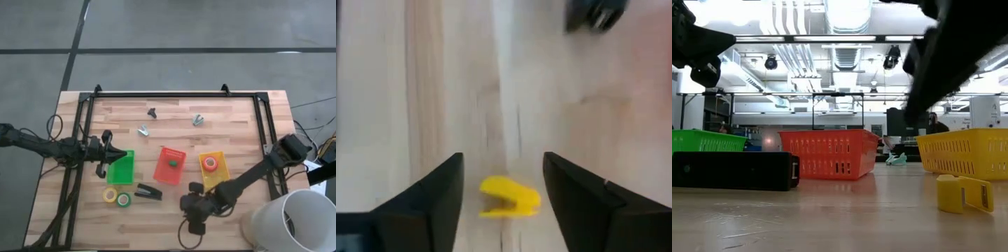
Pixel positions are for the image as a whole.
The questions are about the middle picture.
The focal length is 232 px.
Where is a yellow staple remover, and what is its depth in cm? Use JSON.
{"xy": [509, 196], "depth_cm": 14.4}
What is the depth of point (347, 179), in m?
0.173
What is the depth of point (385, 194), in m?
0.168
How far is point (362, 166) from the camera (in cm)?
17.4
